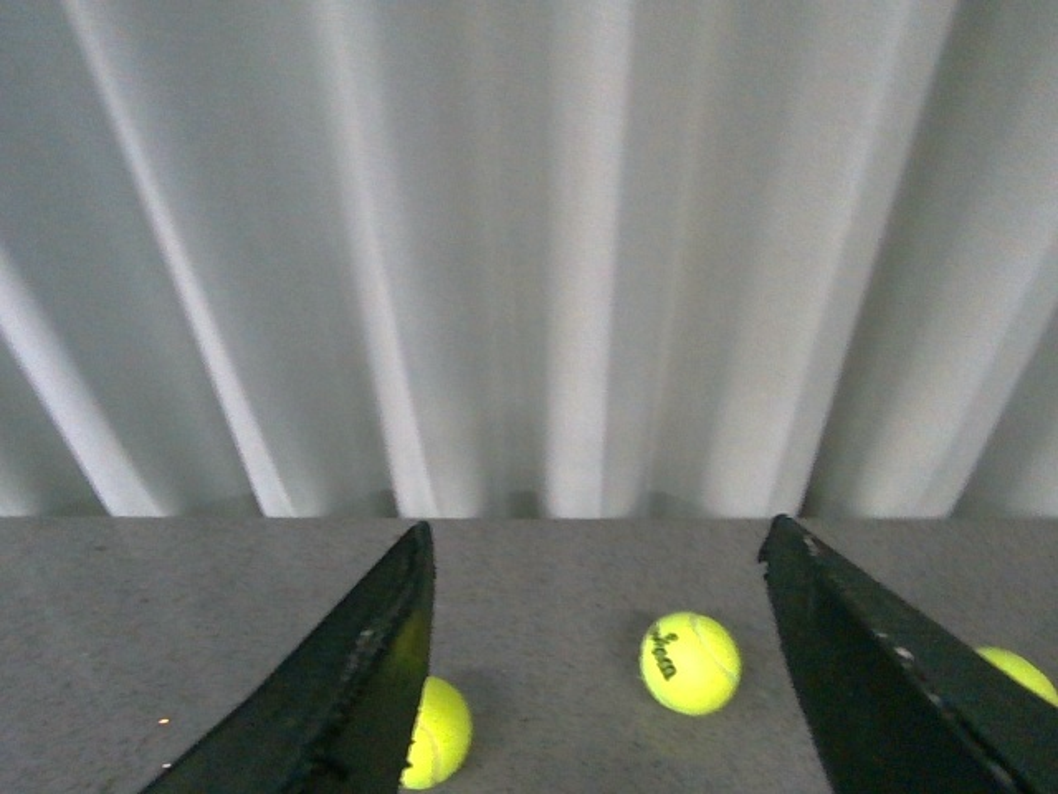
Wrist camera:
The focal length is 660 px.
Prompt: What would you say the width of the ball seen at (688,654) is, in cm?
Response: About 6.9 centimeters.

Prompt: Tell me the distance from the viewpoint to the ball seen at (688,654). In cm, please.
Response: About 45.4 centimeters.

